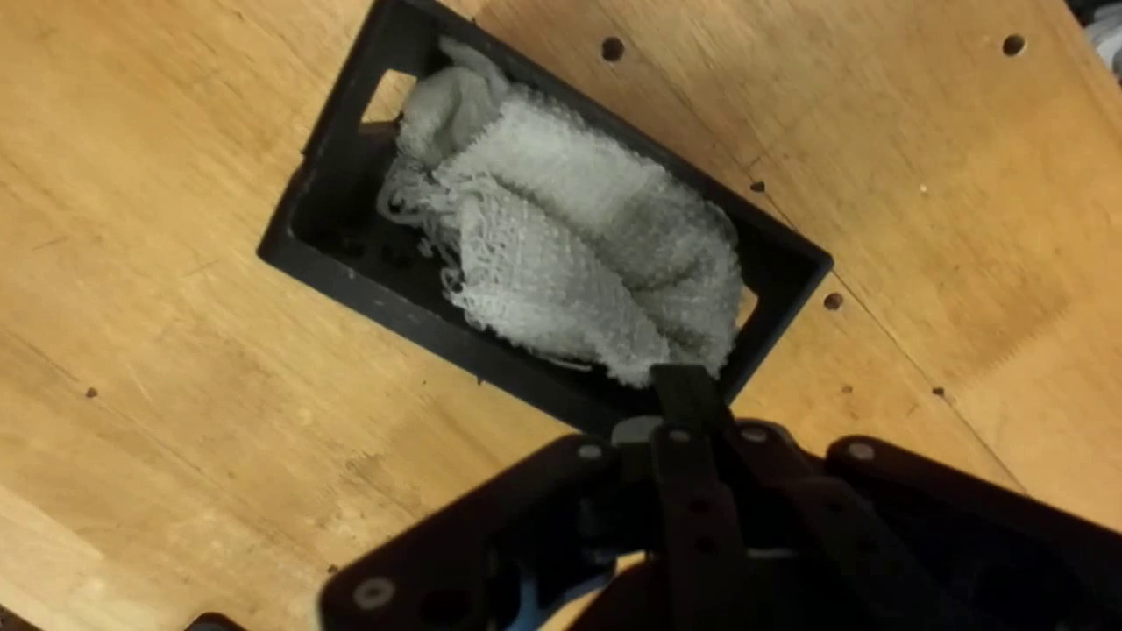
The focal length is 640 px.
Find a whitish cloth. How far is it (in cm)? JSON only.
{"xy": [582, 244], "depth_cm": 18.6}
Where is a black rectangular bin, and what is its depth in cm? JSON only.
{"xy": [333, 244], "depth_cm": 17.7}
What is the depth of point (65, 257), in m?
0.30
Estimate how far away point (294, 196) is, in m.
0.16
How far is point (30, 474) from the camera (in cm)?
34.0
